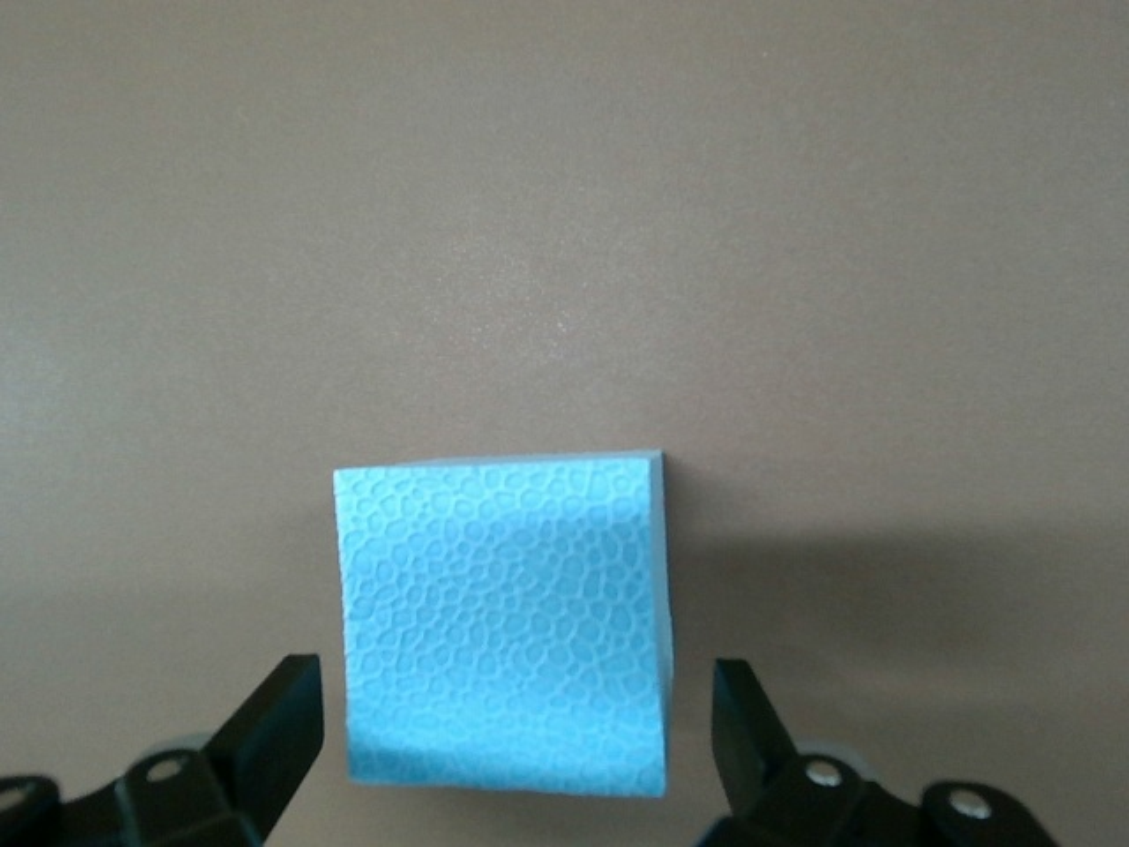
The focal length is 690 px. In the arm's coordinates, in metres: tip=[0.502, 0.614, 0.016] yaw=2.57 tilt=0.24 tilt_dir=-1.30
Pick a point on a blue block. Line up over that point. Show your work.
Blue block: pixel (512, 660)
Spot straight below the gripper: (524, 674)
Error right in the image ≈ 0.008 m
Error up in the image ≈ 0.016 m
Image right, in the arm's axes = (cos(yaw), sin(yaw)) = (cos(2.57), sin(2.57)) = (-0.841, 0.541)
Image up, in the arm's axes = (-sin(yaw), cos(yaw)) = (-0.541, -0.841)
Move = error right × image right + error up × image up = 0.008 × (-0.841, 0.541) + 0.016 × (-0.541, -0.841) = (-0.015, -0.009) m
Goal = tip + move = (0.502, 0.614) + (-0.015, -0.009) = (0.487, 0.605) m
Distance to move = √((-0.015)² + (-0.009)²) = 0.017 m
Lined up to begin with (within 0.02 m)? 0.017 < 0.02, so yes
